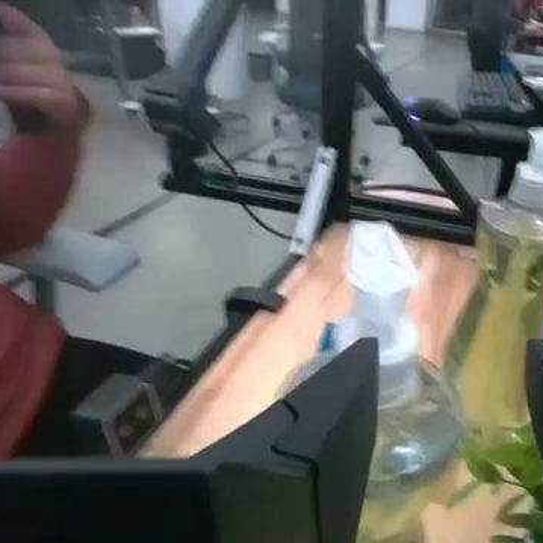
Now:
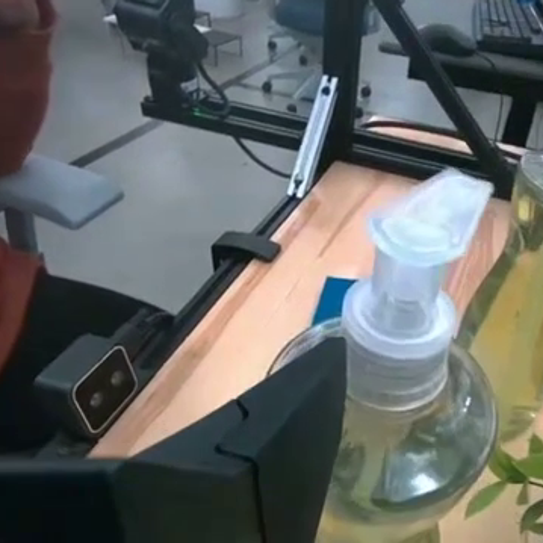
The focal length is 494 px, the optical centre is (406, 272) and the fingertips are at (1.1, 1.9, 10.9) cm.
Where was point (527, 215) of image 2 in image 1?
[490, 254]
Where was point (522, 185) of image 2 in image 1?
[483, 228]
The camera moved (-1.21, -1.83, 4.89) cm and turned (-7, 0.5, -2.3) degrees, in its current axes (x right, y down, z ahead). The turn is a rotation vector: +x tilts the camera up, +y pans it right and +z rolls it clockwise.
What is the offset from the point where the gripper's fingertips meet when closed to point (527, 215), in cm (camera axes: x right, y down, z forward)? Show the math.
In image 1: (490, 254)
Lens distortion: small
Corrected for the turn = (490, 254) rotated by (7, -0.5, 2.3) degrees = (488, 196)
Parallax in x = 488 - 527 = -39 px
Pixels from centre = 488 - 406 = 82 px
Depth = (focal length * move right - pixels from centre * move ahead) / parallax = (494 * (-1.21) - 82 * 4.89) / (-39) = (-597.74 - 400.98) / (-39) = -998.72 / (-39) = 25.6 cm
Right of the camera = (x - centre x) * depth / focal length = (527 - 406) * 25.6 / 494 = 6.3 cm
Down from the camera = (y - centre y) * depth / focal length = (215 - 272) * 25.6 / 494 = -3.0 cm
From the fingertips = (right, down, depth) - fingertips = (6.3, -3.0, 25.6) - (1.1, 1.9, 10.9) = (5.2, -4.9, 14.7) cm
Between the fingers? no
